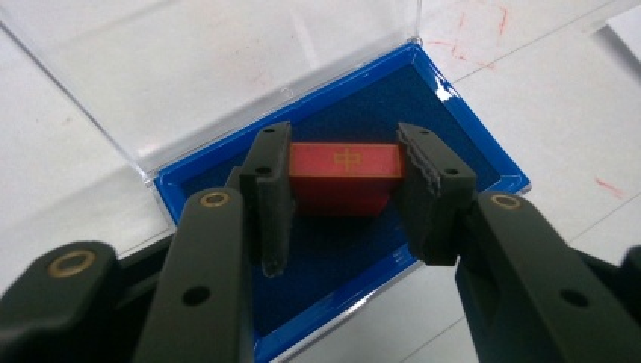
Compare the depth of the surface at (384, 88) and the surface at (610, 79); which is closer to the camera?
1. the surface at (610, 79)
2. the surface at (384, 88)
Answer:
2. the surface at (384, 88)
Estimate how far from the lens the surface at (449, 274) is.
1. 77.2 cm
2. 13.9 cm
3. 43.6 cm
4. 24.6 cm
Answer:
2. 13.9 cm
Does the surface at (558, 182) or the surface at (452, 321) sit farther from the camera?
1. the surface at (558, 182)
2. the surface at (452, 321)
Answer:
1. the surface at (558, 182)
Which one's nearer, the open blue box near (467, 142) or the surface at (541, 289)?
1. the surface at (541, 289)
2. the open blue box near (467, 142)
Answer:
1. the surface at (541, 289)
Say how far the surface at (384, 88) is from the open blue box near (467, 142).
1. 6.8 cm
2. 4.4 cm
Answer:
2. 4.4 cm
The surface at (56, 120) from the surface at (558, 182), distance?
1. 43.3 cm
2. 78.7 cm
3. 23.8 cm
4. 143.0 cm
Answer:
3. 23.8 cm
